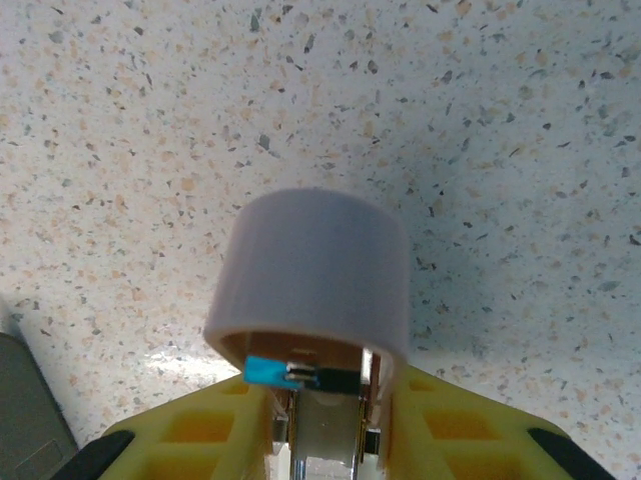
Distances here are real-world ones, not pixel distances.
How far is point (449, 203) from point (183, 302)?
8.5 centimetres

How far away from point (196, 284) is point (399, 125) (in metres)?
0.08

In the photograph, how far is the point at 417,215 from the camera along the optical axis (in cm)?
10.6

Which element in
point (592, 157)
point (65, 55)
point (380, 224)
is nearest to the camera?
point (380, 224)

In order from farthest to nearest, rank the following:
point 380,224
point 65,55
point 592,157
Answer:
point 65,55, point 592,157, point 380,224

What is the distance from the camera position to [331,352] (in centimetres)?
6.6

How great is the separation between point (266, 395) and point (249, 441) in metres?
0.02

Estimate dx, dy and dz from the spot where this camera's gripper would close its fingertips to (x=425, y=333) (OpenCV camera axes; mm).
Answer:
(28, -9, 19)

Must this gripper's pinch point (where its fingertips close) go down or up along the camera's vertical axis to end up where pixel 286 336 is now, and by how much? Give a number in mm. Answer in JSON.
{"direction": "up", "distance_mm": 19}

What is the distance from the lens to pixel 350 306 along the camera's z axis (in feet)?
0.19

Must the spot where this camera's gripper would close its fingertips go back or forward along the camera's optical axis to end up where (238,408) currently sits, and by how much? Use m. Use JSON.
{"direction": "back", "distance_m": 0.022}

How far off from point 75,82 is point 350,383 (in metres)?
0.12

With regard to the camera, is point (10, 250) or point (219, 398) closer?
point (219, 398)

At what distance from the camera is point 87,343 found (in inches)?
5.27

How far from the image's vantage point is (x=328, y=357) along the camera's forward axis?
0.07 m

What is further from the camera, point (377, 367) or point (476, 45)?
point (476, 45)

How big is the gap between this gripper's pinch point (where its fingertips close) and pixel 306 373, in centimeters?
2.9

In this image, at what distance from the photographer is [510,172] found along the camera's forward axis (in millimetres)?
100

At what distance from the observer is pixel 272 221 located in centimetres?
6.4

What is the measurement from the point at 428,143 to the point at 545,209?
34mm

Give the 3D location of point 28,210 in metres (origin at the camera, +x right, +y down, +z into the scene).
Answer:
(-0.097, -0.011, 0.129)

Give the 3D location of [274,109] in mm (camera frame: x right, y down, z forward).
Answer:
(-13, -37, 108)

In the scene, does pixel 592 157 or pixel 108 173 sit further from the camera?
pixel 108 173

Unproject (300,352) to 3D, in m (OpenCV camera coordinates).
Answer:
(-0.004, 0.018, 0.066)

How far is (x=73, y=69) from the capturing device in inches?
4.60

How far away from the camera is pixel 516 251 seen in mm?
103

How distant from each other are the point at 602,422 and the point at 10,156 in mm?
196
